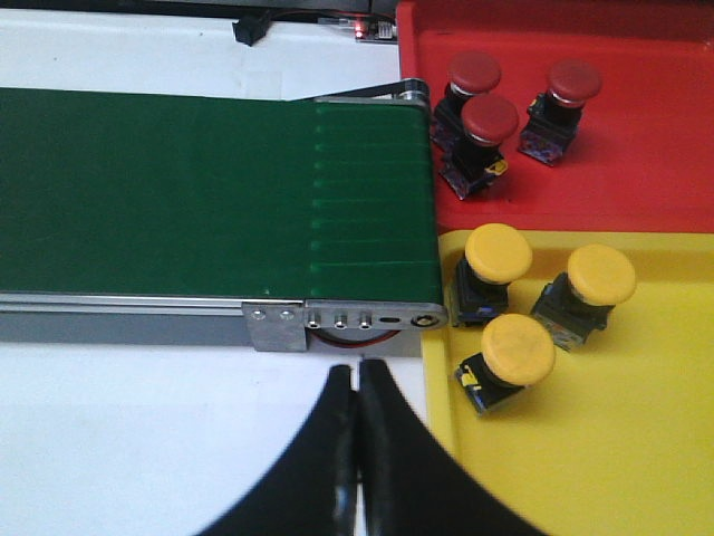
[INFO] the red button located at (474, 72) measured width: 1.4 in
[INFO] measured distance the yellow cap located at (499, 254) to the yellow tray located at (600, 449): 5.3 in
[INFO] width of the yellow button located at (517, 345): 1.4 in
